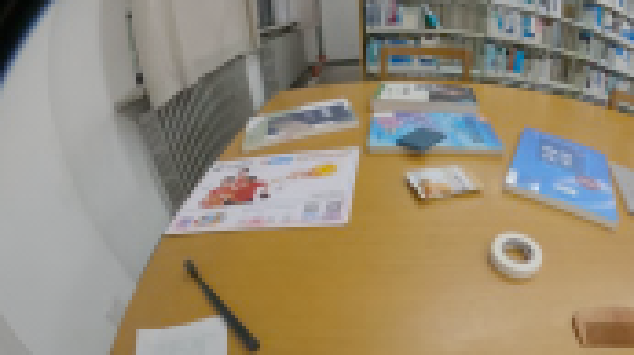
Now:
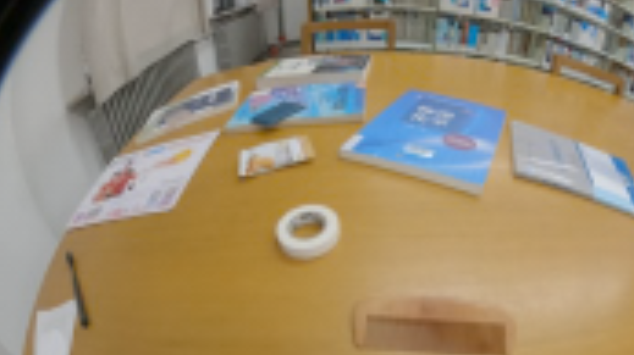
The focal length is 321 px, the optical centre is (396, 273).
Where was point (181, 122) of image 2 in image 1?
[299, 134]
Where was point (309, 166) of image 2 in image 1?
[480, 195]
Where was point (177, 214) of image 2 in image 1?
[355, 229]
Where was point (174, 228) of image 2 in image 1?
[364, 244]
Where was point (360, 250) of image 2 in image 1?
[559, 272]
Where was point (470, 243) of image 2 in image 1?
[622, 267]
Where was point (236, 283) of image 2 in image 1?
[469, 299]
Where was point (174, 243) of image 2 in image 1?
[372, 259]
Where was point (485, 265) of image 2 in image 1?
out of view
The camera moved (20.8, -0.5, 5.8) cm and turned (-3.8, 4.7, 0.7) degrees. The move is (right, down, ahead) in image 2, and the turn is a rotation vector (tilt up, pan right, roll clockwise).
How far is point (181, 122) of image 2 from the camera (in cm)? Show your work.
In image 1: (299, 134)
Lens distortion: too large to triangulate
Depth ≈ 52.4 cm
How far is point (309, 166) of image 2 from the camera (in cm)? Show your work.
In image 1: (480, 195)
Lens distortion: too large to triangulate
Depth ≈ 41.0 cm
